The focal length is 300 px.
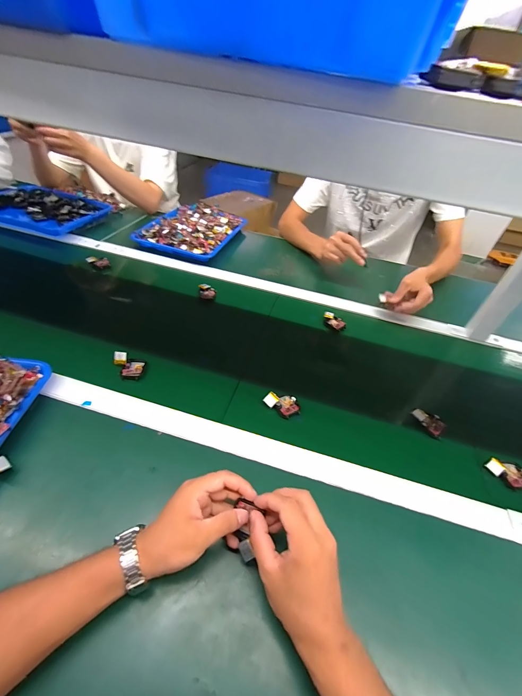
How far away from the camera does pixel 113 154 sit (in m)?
1.013

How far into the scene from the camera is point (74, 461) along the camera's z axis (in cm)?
39.1

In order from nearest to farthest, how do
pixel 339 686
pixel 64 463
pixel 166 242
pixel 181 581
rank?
pixel 339 686 → pixel 181 581 → pixel 64 463 → pixel 166 242

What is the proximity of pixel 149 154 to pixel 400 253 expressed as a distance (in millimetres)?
877

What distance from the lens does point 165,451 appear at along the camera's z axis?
443 millimetres

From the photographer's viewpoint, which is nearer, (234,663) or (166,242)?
(234,663)

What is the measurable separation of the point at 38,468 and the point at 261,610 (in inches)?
12.51

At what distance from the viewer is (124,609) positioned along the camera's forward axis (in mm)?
301

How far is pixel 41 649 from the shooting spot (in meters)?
0.257

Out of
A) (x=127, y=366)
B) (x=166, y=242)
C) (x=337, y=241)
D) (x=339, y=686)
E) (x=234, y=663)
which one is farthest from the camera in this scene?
(x=166, y=242)

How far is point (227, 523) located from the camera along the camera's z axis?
0.319 metres

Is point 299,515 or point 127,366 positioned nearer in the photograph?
point 299,515

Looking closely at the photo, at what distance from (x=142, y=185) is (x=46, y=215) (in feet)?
0.923

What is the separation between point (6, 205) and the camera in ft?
2.781

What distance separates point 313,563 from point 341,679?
81 millimetres

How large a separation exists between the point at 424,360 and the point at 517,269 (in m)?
0.326

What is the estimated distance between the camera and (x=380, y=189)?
861 mm

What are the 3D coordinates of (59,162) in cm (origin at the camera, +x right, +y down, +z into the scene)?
(-64.8, -59.8, 96.3)

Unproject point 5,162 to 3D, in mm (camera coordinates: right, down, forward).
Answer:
(-794, -577, 928)

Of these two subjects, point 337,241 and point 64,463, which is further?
point 337,241

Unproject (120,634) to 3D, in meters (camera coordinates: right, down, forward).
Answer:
(-0.136, 0.278, 0.291)

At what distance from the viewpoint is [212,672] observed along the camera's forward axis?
286mm

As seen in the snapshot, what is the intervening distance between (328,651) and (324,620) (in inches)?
0.86
